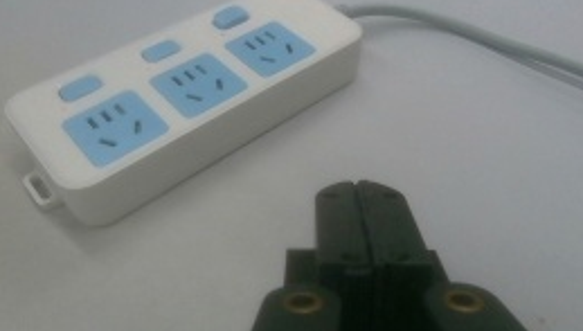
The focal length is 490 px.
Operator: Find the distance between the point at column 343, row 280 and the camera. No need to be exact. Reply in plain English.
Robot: That's 0.08 meters.
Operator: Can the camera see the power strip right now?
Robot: yes
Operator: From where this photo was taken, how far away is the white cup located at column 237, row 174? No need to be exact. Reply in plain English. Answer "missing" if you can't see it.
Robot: missing
